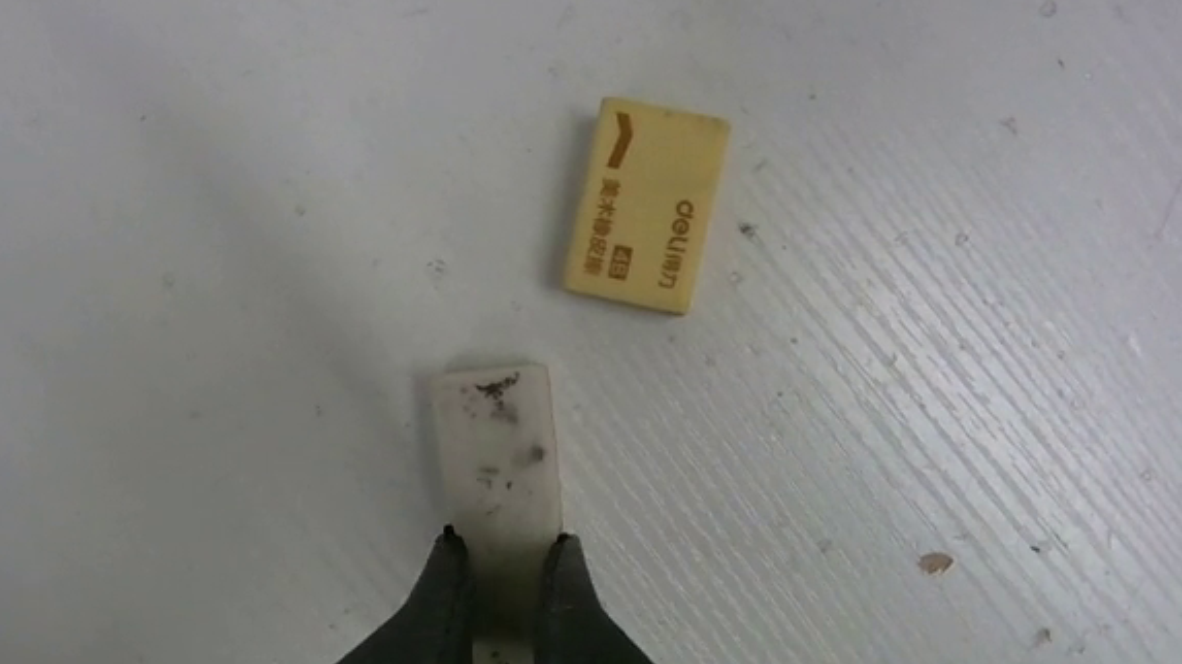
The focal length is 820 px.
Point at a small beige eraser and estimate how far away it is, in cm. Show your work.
Location: (654, 163)
Opposite edges: (625, 301), (667, 107)
Apparent size = sqrt((667 - 625)^2 + (301 - 107)^2) = 198 px
Physical size: about 3.2 cm
Distance = focal length * physical size / apparent size = 820 * 3.2 / 198 = 13.3 cm
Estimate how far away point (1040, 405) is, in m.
0.14
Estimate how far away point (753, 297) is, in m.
0.15
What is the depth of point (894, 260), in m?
0.14
